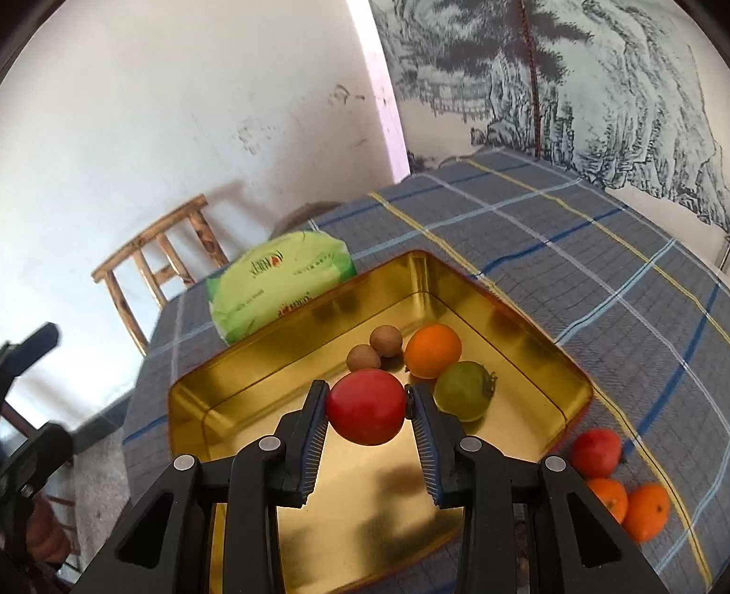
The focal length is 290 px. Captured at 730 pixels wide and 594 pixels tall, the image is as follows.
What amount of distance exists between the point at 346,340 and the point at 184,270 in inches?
25.73

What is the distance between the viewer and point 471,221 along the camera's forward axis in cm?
34.1

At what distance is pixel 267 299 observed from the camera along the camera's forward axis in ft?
0.76

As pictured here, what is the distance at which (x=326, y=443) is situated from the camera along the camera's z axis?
7.09 inches

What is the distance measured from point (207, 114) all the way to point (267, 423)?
855 millimetres

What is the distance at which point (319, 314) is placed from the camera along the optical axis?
8.70 inches

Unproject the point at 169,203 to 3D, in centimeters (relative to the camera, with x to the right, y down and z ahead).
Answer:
(-59.9, -29.6, 71.1)

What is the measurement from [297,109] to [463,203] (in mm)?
686

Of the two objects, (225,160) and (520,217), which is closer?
(520,217)

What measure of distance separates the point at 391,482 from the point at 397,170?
1.05 meters

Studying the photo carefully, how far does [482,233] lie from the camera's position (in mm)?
317

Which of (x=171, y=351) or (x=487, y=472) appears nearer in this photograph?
(x=487, y=472)

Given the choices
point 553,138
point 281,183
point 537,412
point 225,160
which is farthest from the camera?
point 281,183

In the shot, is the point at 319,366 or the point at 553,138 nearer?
the point at 319,366

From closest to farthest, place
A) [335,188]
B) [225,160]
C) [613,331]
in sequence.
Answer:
1. [613,331]
2. [225,160]
3. [335,188]

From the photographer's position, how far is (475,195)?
0.39 metres

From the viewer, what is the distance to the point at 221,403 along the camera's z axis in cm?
21.5

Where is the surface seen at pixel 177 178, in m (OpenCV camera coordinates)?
(-0.561, -0.364, 0.686)

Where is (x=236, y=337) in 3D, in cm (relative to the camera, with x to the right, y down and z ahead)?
(-10.5, 3.2, 22.0)

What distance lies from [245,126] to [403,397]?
899mm

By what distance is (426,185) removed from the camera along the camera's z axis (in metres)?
0.44

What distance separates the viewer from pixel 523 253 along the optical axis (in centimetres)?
27.6

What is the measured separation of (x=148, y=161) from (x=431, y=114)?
845mm
